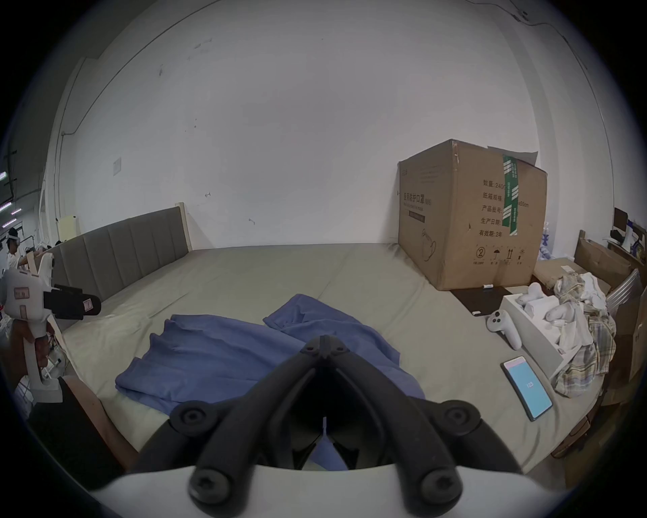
the point at (413,326)-the point at (208,160) closer to camera - the point at (413,326)
the point at (172,280)/the point at (165,190) farther from lens - the point at (165,190)
estimated 3D distance, the point at (435,147) to the point at (413,326) - 59.0 cm
closer: the point at (449,132) or the point at (435,147) - the point at (435,147)
the point at (208,160) distance from the point at (172,280) - 84.8 cm
